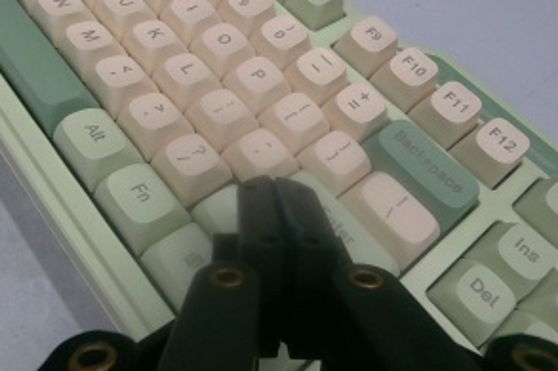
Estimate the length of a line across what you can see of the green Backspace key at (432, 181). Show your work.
Physical span ≈ 3.6 cm
Edge pixels: (381, 130), (466, 214)
Apparent span = √((466 − 381)² + (214 − 130)²) = 120 px
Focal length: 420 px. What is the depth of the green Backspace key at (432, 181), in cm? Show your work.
Depth = focal length × physical span / apparent span = 420 × 3.6 / 120 = 12.6 cm
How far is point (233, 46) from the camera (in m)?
0.142
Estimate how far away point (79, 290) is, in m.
0.122
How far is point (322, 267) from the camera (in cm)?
7.5
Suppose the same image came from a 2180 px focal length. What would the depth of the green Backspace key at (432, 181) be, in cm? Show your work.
Depth = focal length × physical span / apparent span = 2180 × 3.6 / 120 = 65.4 cm
